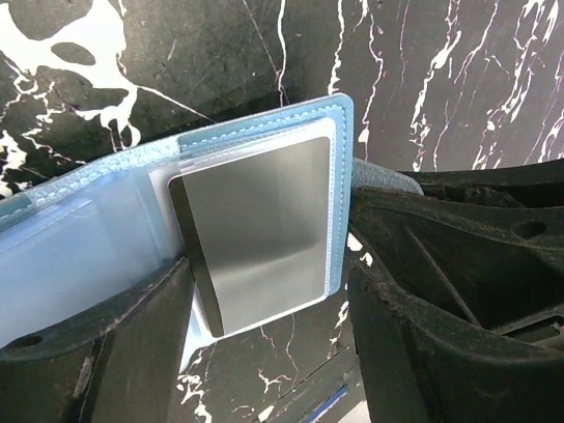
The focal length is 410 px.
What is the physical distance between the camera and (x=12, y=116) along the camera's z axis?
3.68 inches

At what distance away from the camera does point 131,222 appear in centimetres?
12.0

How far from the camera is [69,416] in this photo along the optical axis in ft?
0.20

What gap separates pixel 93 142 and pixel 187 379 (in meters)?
0.13

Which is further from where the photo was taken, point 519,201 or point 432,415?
point 519,201

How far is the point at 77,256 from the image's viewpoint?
0.366 ft

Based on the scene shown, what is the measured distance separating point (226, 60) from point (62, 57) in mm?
46

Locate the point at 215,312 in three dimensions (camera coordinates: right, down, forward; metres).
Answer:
(-0.026, 0.039, 0.156)

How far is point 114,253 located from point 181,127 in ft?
0.14

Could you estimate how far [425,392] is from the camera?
72mm

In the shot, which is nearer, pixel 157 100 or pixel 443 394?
pixel 443 394

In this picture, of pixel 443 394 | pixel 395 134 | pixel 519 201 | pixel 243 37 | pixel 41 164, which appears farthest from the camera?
pixel 395 134

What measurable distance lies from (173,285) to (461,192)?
4.52 inches

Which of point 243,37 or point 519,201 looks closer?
point 243,37

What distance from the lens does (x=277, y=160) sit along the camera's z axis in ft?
0.43

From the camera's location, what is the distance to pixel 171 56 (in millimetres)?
111

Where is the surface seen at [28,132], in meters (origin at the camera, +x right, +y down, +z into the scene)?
(-0.062, -0.019, 0.097)

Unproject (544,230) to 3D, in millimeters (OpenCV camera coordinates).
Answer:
(81, 6, 125)

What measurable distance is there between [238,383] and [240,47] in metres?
0.18

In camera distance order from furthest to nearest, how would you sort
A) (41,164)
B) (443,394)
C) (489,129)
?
(489,129)
(41,164)
(443,394)

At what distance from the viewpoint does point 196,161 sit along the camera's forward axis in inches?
4.71

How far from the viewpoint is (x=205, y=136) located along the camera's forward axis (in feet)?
0.39

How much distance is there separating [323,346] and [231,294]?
5.70 inches
